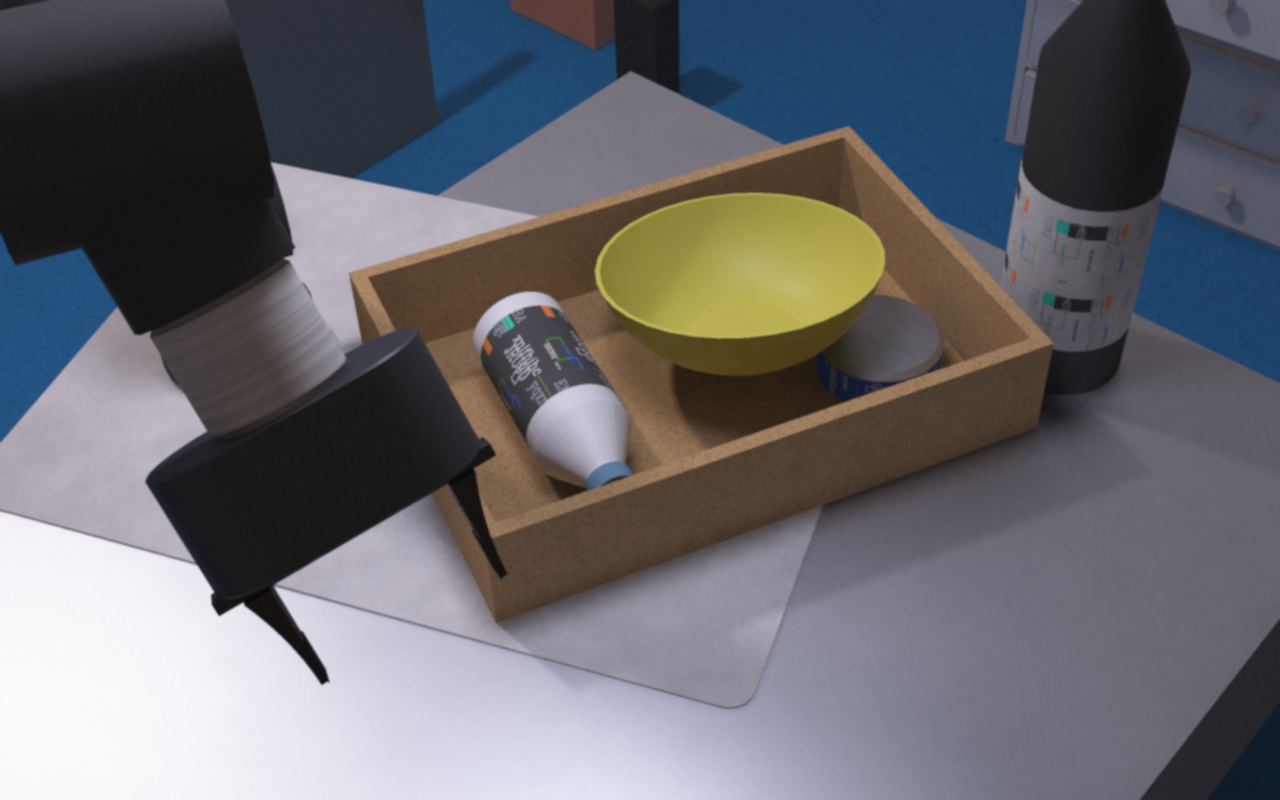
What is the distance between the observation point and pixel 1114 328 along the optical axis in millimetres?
1089

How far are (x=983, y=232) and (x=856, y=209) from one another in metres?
1.350

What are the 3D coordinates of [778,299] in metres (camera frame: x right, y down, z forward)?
(0.096, -0.069, 1.151)

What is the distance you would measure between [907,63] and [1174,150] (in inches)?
21.38

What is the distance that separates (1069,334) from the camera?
3.557ft

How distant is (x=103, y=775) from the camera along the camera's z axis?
0.925 metres

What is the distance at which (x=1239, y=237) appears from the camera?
249.9 centimetres

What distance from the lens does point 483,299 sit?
116.3cm

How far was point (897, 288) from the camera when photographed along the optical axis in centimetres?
119.6

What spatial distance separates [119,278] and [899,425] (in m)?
0.579

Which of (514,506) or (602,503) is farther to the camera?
(514,506)

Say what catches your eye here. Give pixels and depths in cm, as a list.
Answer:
- bottle (554, 390): 103.8 cm

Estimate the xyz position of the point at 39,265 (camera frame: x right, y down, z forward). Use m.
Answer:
(-0.905, -0.203, 2.517)

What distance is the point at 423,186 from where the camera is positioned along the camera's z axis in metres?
2.635

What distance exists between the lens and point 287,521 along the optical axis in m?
0.583

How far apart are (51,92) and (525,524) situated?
1.527 ft

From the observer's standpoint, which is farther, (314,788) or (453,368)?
(453,368)

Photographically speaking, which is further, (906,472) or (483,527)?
(906,472)
